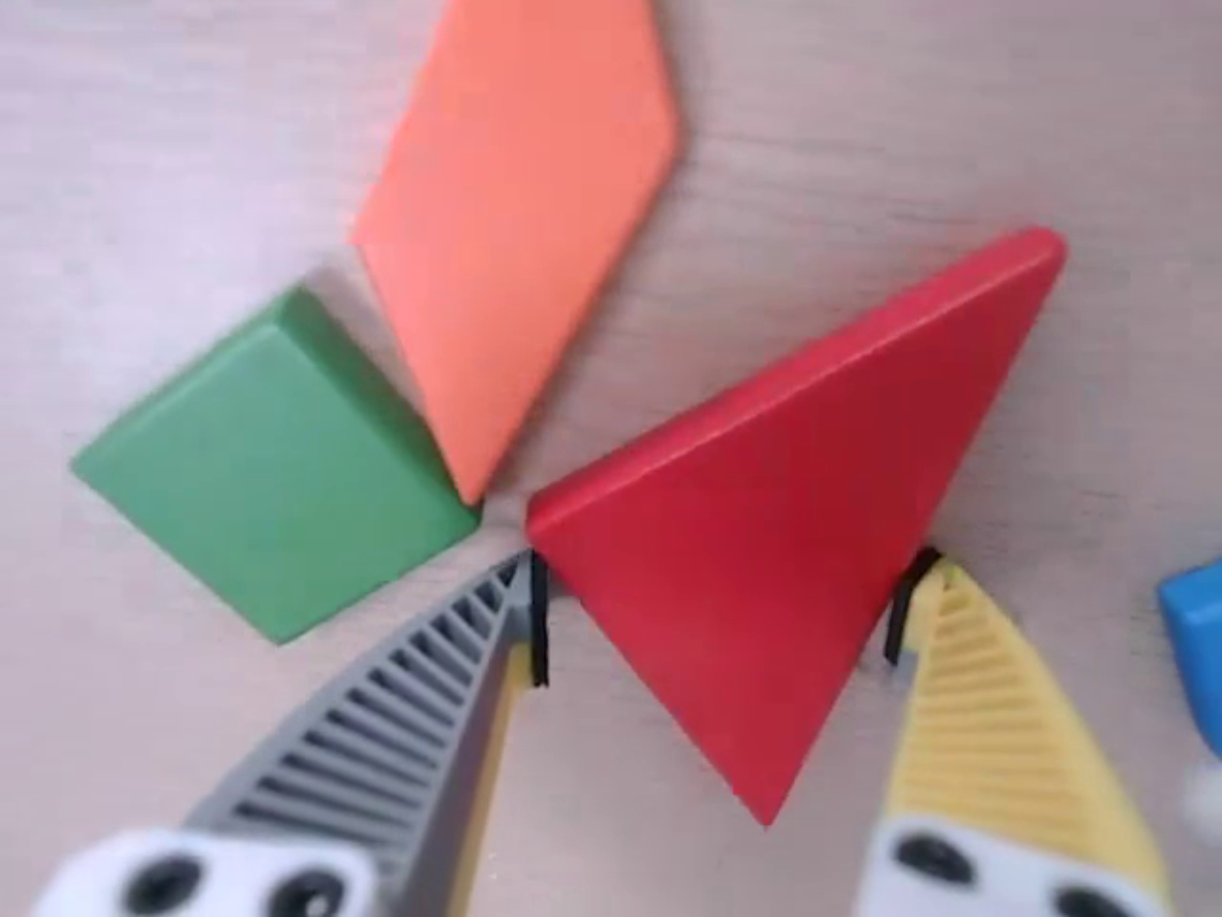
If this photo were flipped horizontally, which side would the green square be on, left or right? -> Right.
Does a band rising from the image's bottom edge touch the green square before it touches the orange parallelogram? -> Yes.
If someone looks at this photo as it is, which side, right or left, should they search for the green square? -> Left.
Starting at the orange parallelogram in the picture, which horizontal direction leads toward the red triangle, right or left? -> Right.
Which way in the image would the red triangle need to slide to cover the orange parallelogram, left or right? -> Left.
